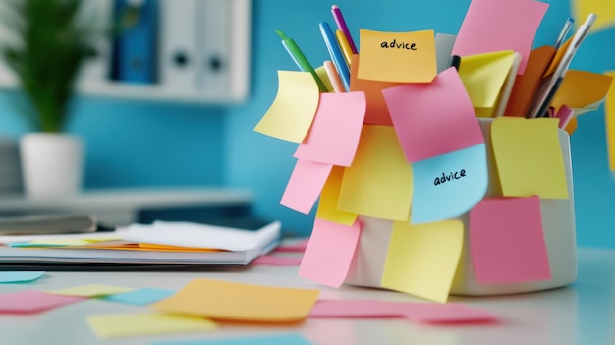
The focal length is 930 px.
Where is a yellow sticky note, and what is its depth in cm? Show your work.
Pixel: (241, 302)
Edges: (154, 304), (313, 304)
Span in the image = 313 - 154 = 159 px
Real span ≈ 11.5 cm
Depth = focal length × real span / span in the image = 930 × 11.5 / 159 = 67.3 cm
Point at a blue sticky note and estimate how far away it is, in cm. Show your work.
Pixel: (449, 184)
Edges: (410, 215), (486, 155)
Span in the image = √((486 - 410)² + (215 - 155)²) = 97 px
Real span ≈ 7.3 cm
Depth = focal length × real span / span in the image = 930 × 7.3 / 97 = 70.0 cm
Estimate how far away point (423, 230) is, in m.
0.725
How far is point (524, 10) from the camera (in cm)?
80.4
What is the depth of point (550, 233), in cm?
73.2
